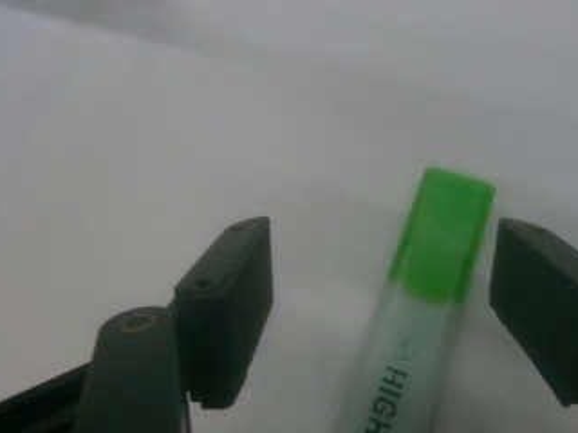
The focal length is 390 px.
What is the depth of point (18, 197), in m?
0.154
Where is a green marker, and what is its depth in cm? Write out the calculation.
Location: (391, 401)
Edge pixels: (384, 298), (457, 323)
Span in pixels = √((457 - 384)² + (323 - 298)²) = 77 px
Real span ≈ 2.2 cm
Depth = focal length × real span / span in pixels = 390 × 2.2 / 77 = 11.1 cm
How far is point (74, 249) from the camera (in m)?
0.145
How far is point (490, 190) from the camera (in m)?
0.122
